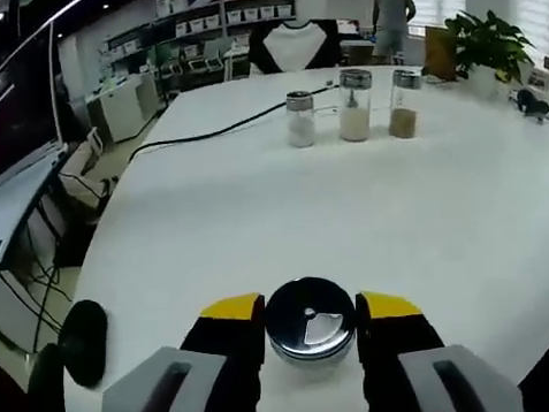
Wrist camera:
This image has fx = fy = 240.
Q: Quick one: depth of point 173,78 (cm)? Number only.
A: 383.4
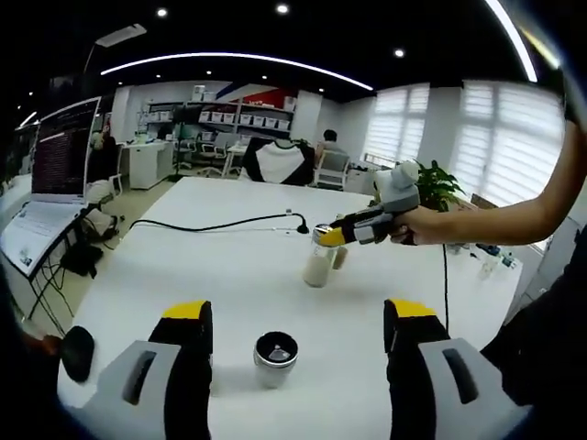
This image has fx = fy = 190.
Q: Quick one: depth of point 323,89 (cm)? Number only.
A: 446.8
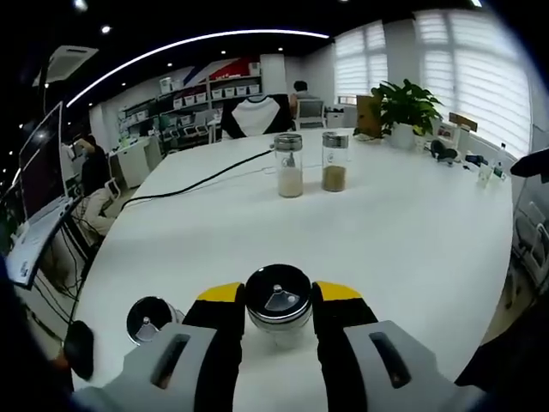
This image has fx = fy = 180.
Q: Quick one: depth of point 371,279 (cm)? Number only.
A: 19.0
